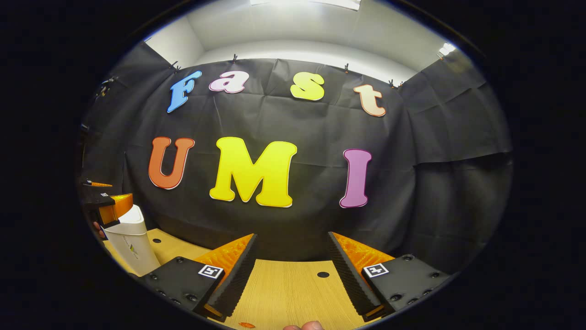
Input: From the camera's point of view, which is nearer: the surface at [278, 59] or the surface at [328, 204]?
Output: That's the surface at [328, 204].
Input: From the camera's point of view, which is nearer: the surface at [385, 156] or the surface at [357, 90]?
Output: That's the surface at [385, 156].
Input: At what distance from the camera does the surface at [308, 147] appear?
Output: The surface at [308, 147] sits about 23.0 inches away.
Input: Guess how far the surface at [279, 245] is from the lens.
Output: Approximately 21.3 inches.
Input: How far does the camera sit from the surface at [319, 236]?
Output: Around 21.9 inches.
